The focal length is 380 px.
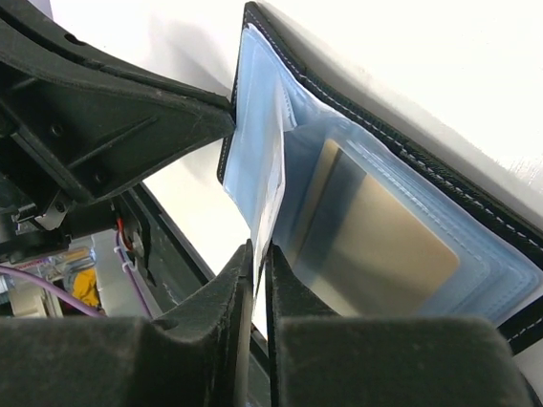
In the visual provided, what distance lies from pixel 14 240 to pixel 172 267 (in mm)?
163

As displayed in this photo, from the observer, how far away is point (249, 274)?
129 mm

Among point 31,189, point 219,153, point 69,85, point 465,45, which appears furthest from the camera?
point 219,153

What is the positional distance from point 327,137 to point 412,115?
0.03 meters

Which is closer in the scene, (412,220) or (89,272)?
(412,220)

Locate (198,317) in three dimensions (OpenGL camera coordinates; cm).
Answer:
(-1.5, -2.4, -7.9)

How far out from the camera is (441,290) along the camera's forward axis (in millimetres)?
117

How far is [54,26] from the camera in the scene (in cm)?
17.1

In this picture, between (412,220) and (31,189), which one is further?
(31,189)

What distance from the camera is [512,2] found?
8.6 cm

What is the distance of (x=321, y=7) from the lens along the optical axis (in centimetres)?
13.2

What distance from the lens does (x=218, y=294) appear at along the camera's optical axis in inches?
3.71

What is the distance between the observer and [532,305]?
97 millimetres

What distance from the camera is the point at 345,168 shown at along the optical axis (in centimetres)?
13.6

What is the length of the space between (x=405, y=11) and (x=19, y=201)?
0.18 meters

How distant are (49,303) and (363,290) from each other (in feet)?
8.76

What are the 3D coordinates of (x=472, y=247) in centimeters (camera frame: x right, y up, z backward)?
(5.6, -1.2, -10.3)

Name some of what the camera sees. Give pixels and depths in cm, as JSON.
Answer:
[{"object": "tan-gold card", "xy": [378, 235], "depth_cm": 13.2}]
